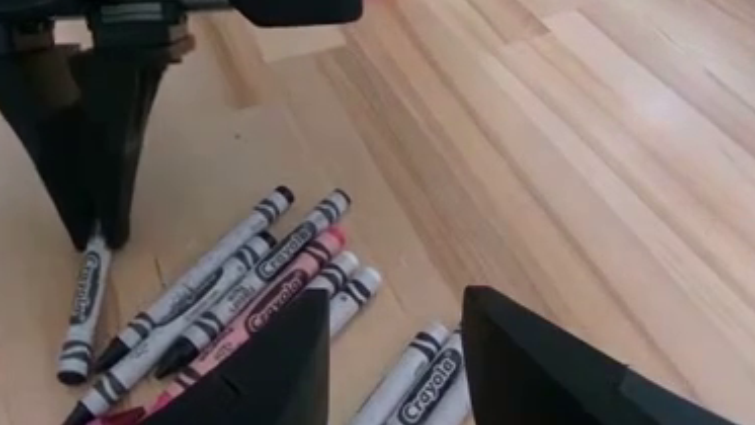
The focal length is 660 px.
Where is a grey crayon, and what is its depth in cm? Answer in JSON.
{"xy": [195, 284], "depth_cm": 22.0}
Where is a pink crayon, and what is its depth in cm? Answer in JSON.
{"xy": [302, 268], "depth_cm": 22.5}
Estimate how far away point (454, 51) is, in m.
0.314
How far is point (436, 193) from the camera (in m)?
0.254
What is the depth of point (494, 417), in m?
0.092
